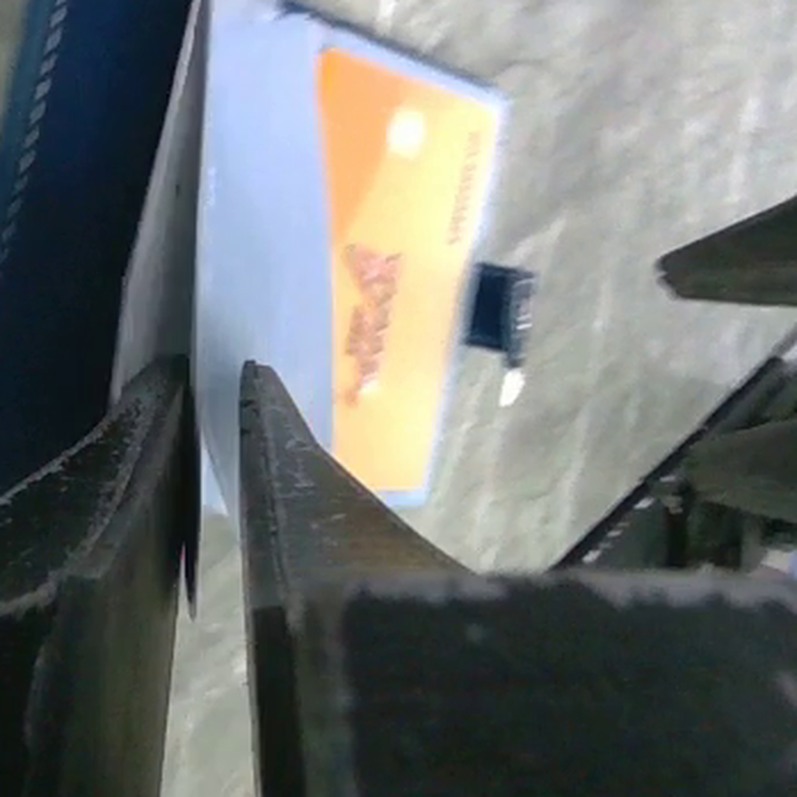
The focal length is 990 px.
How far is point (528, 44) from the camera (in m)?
0.260
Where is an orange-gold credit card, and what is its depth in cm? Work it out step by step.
Position in the image: (409, 133)
Edges: (408, 76), (408, 494)
Span in pixels = 494 − 76 = 418 px
Real span ≈ 9.0 cm
Distance = focal length × real span / span in pixels = 990 × 9.0 / 418 = 21.3 cm
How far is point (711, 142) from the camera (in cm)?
35.0
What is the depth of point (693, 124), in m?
0.337
